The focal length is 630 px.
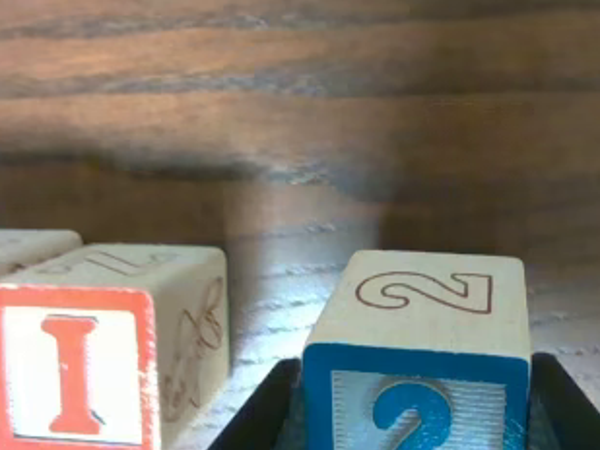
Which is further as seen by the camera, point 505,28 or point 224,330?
point 224,330

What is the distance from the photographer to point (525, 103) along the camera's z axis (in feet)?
0.363

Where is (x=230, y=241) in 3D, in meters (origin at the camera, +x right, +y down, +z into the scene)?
(-0.013, 0.003, 0.131)

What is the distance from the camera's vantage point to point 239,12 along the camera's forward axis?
122mm

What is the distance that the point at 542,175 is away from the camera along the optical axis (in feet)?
0.367

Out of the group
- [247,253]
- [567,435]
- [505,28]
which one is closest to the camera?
[567,435]

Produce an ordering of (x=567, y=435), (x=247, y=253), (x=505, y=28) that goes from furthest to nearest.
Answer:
(x=247, y=253) → (x=505, y=28) → (x=567, y=435)

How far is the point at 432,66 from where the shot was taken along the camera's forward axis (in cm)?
11.4

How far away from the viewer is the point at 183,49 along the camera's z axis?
0.415 ft

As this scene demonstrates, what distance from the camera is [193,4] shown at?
0.124 m

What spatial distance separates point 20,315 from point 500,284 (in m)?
0.076

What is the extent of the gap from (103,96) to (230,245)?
3.9cm

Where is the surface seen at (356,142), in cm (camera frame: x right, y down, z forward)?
(1.1, -1.6, 12.0)

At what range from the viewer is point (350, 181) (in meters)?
0.122

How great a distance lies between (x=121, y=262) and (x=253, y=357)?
3.3 cm

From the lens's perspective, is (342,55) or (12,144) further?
(12,144)

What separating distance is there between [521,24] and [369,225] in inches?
1.87

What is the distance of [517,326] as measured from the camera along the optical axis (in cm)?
8.2

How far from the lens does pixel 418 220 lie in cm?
12.0

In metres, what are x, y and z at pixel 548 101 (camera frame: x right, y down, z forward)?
(0.046, -0.023, 0.109)

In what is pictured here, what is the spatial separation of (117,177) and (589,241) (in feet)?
0.309

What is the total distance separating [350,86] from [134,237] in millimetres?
54

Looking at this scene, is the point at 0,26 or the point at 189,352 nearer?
the point at 189,352
